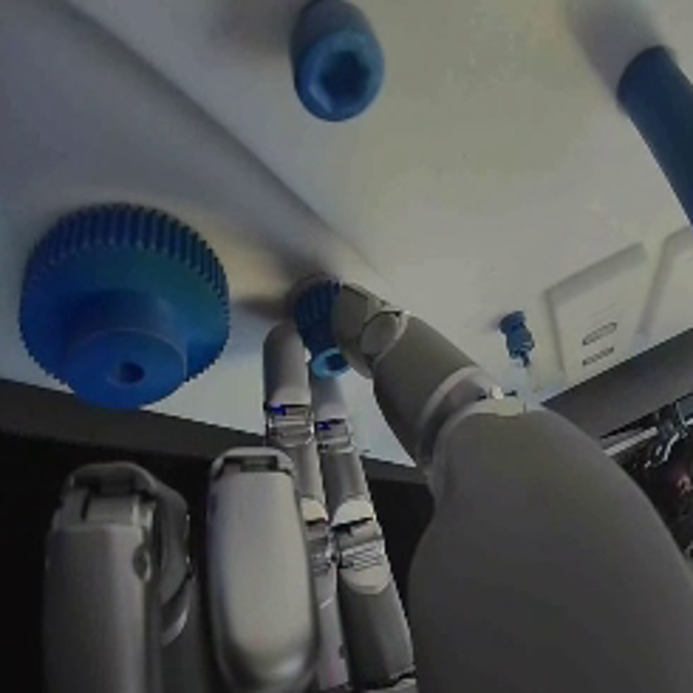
**Question:** Depth reading at the blue cylinder at (688,145)? A rough figure will do.
**Answer:** 6 centimetres

**Question:** What is the distance between the camera and pixel (329,185)? A rough figure will do.
**Answer:** 9 centimetres

**Question:** At what distance from the camera does pixel (193,437) appear? A rough figure will do.
**Answer:** 20 centimetres

**Question:** depth from camera for the blue gear at (125,298)
A rough figure will do.
**Answer:** 9 centimetres

**Question:** camera to pixel (601,278) longer than camera to pixel (569,69)? Reply YES or NO.
**Answer:** YES

**Question:** which is nearer, pixel (134,366) or pixel (414,91)
**Answer:** Pixel (414,91)

**Question:** What's the distance from my viewpoint to pixel (360,123)? A rough figure will do.
**Answer:** 8 centimetres

